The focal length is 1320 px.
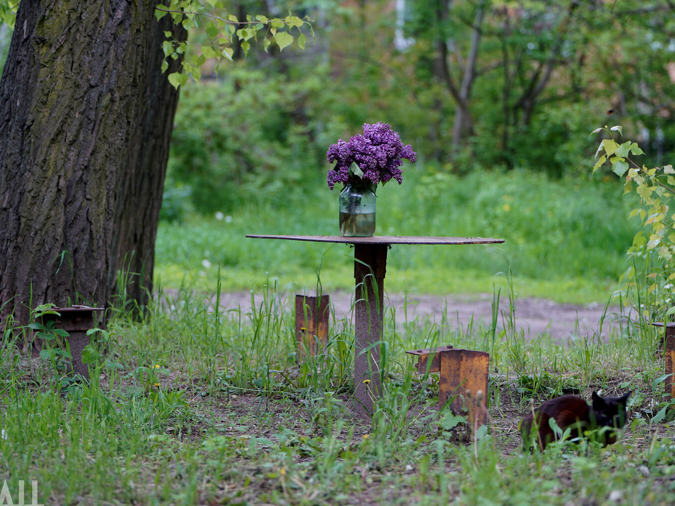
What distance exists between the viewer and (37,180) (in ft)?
24.0

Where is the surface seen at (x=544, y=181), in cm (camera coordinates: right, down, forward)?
(404, -140, 2555)

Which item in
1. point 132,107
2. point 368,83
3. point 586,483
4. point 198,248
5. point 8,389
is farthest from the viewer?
point 368,83

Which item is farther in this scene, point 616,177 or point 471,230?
point 616,177

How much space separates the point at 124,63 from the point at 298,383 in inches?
86.4

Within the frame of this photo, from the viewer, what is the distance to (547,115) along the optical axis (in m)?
30.3

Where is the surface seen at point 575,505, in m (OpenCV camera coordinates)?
(0.75, 0.79, 4.12)

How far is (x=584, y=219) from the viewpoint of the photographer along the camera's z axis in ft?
63.5

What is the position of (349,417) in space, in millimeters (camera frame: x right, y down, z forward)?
(55, 781, 6238)

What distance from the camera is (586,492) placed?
4237 mm

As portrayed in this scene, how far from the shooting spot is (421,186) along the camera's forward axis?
23.3 metres

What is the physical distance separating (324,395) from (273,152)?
74.5ft

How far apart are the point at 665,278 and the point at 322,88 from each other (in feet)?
78.1

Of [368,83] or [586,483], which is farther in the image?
[368,83]

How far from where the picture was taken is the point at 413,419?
5827 mm

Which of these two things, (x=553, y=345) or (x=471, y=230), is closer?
(x=553, y=345)

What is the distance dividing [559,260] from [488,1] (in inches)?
523

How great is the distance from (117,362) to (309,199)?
1797cm

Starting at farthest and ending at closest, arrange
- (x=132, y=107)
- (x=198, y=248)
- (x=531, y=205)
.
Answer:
1. (x=531, y=205)
2. (x=198, y=248)
3. (x=132, y=107)

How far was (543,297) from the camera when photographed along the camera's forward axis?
46.1 feet

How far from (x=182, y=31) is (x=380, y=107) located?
27961mm

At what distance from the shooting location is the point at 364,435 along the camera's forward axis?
18.4ft

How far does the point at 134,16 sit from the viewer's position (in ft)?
25.4
